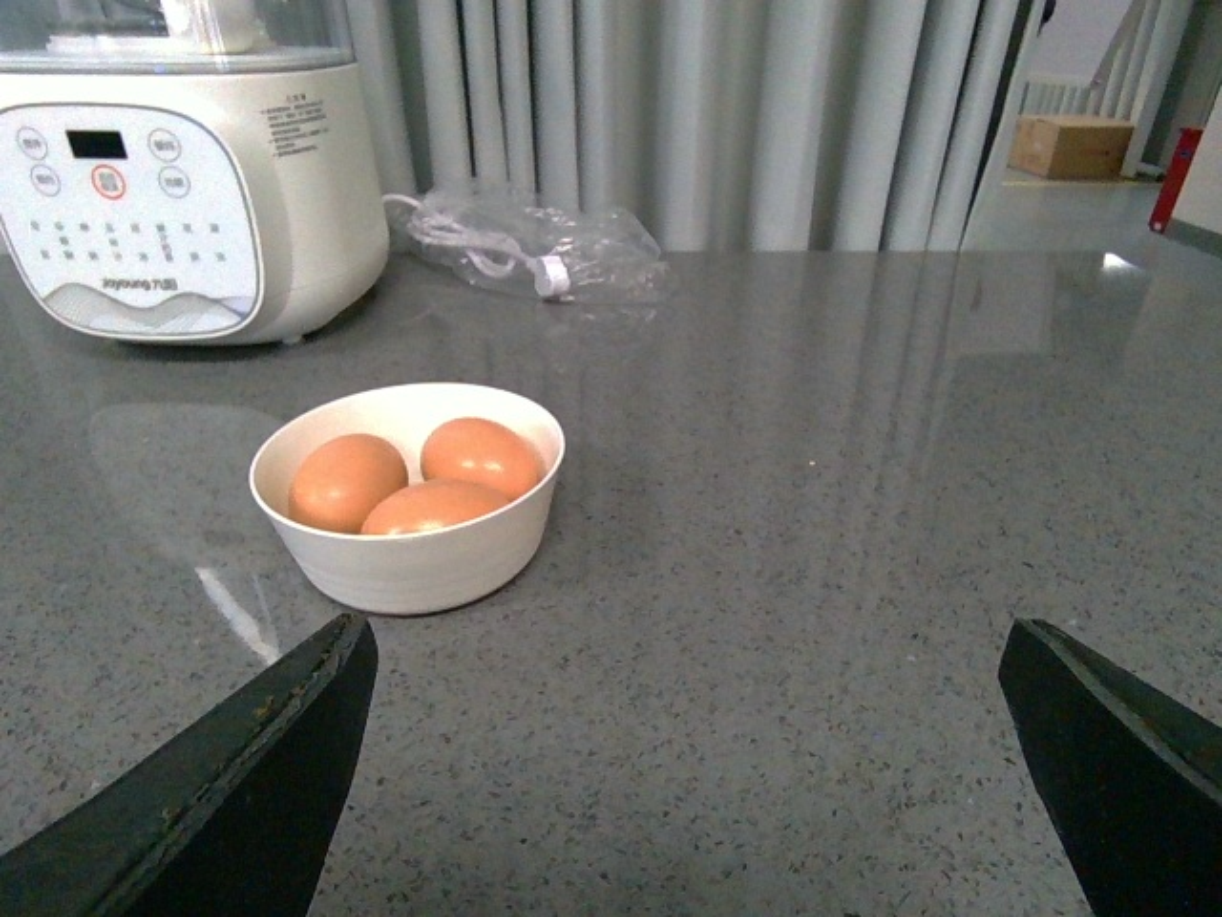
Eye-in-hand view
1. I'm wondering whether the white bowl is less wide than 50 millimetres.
nope
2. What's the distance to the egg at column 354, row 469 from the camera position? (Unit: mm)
289
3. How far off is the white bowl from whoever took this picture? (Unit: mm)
257
